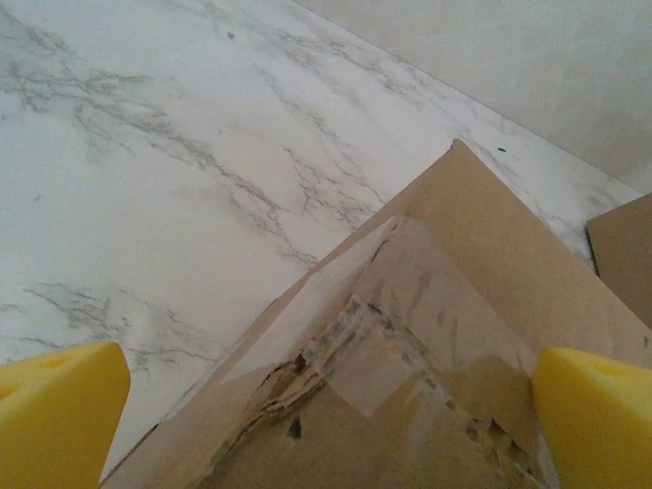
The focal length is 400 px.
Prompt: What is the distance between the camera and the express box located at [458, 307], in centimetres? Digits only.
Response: 9.1

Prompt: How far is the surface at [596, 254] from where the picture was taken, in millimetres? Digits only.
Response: 430

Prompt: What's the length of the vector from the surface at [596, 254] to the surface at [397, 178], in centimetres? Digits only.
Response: 25.6

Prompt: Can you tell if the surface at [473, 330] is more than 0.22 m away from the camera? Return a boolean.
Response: false

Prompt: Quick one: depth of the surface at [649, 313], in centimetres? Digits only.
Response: 36.7

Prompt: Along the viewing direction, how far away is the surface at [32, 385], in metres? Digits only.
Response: 0.071

